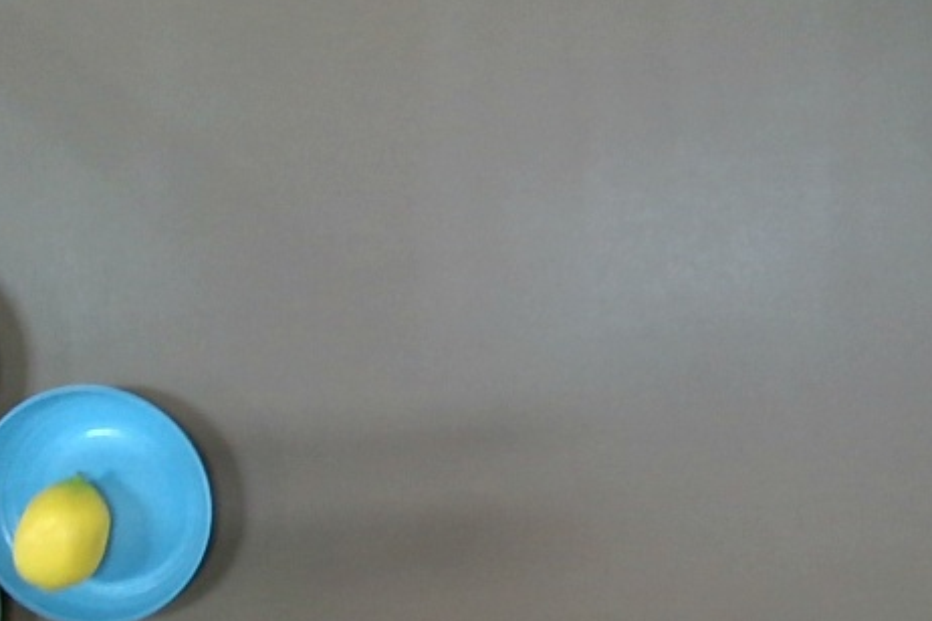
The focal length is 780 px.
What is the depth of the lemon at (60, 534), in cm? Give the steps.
True size ≈ 6.9 cm
Edges: (30, 504), (96, 570)
Size in pixels = √((96 - 30)² + (570 - 504)²) = 93 px
Depth = focal length · true size / size in pixels = 780 · 6.9 / 93 = 57.9 cm
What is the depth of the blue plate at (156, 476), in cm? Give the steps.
True size ≈ 20.1 cm
Edges: (36, 394), (147, 616)
Size in pixels = √((147 - 36)² + (616 - 394)²) = 248 px
Depth = focal length · true size / size in pixels = 780 · 20.1 / 248 = 63.2 cm
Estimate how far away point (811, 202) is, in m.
0.62
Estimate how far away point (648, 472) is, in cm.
64.2
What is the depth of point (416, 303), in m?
0.64
